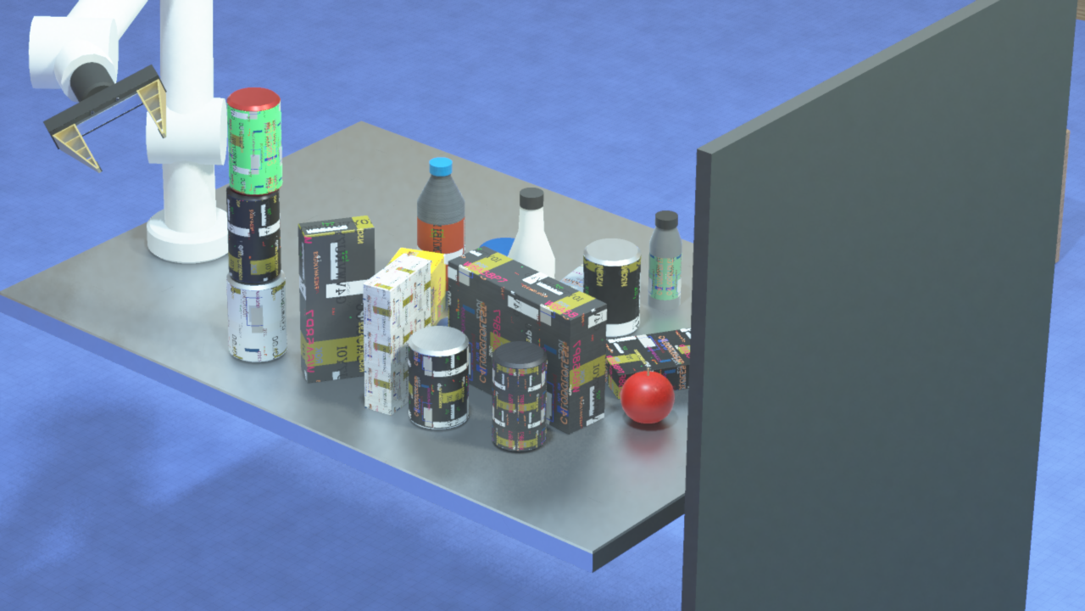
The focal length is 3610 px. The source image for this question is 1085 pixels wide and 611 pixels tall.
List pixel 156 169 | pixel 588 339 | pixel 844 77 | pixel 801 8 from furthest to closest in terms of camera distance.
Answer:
pixel 801 8, pixel 156 169, pixel 588 339, pixel 844 77

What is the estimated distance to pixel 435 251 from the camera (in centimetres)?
470.1

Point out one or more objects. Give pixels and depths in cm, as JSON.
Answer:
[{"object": "can", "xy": [438, 378], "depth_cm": 439.3}]

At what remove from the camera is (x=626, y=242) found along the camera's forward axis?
4648 millimetres

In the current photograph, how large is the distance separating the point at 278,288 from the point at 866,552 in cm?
81.0

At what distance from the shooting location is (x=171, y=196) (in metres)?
4.809

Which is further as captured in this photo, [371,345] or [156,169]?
[156,169]

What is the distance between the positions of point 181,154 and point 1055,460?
65.70 inches

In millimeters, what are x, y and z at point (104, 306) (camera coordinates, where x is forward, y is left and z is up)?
(4711, 571, -2)

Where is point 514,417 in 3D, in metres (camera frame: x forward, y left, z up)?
(4.359, 0.033, -0.135)

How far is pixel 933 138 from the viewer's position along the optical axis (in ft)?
13.738

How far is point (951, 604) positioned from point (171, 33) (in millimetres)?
1253

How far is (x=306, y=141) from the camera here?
6.753 m

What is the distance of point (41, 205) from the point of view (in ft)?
21.320

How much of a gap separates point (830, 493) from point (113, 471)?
5.697 ft

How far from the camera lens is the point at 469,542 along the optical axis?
17.998 ft

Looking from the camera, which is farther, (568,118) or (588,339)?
(568,118)

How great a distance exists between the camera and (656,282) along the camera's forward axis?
470.4 cm
